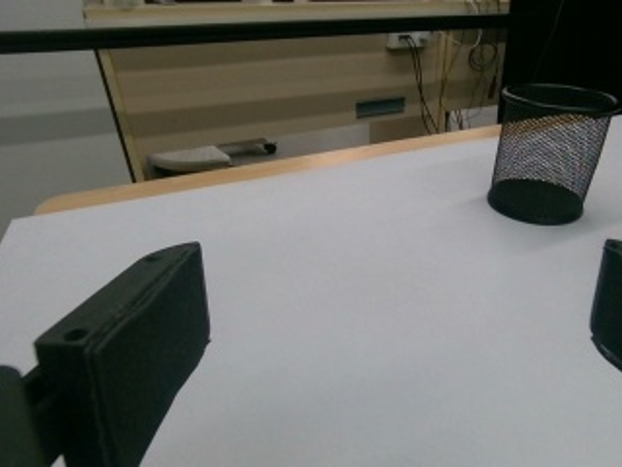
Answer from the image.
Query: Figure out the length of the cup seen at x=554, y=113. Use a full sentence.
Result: From one end to the other, the cup seen at x=554, y=113 is roughly 4.9 inches.
